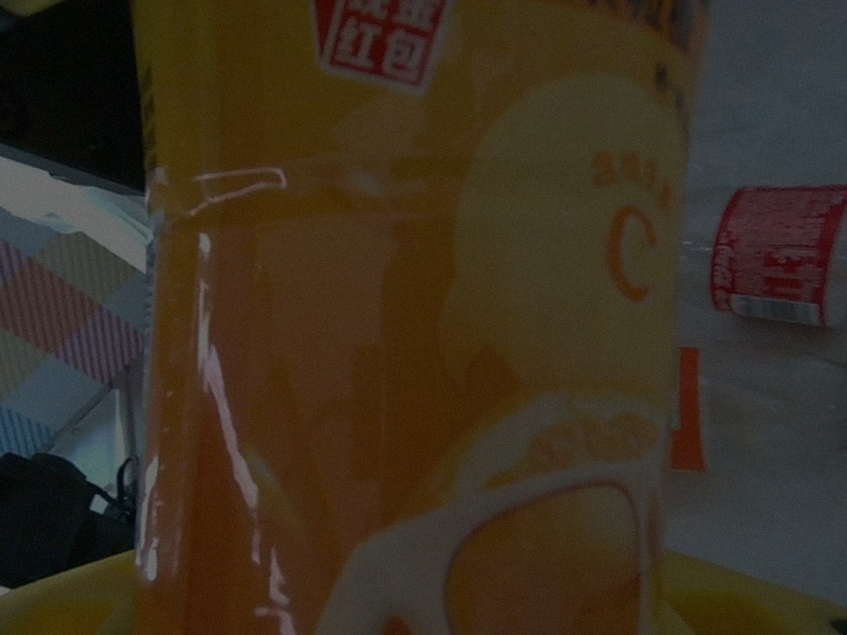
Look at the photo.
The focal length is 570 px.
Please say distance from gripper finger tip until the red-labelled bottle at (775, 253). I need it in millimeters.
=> 237 millimeters
